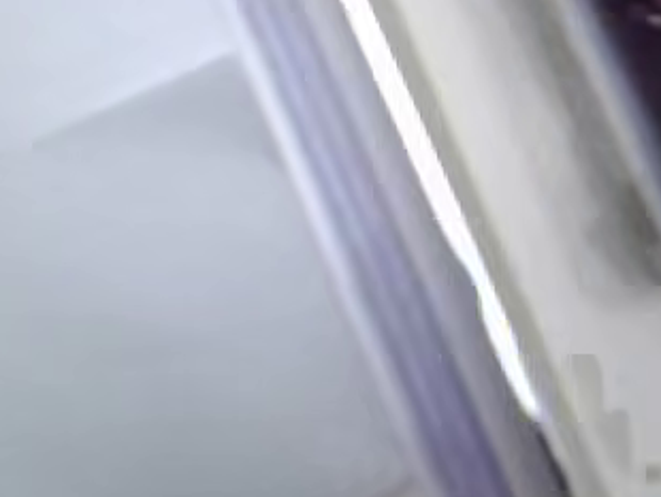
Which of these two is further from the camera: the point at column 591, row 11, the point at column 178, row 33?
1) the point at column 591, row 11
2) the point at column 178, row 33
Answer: 2) the point at column 178, row 33
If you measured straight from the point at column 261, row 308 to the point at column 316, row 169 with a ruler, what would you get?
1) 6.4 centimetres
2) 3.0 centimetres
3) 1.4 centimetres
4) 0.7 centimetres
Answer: 2) 3.0 centimetres
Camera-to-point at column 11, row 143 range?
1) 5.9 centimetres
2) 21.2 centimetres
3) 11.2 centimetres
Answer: 2) 21.2 centimetres
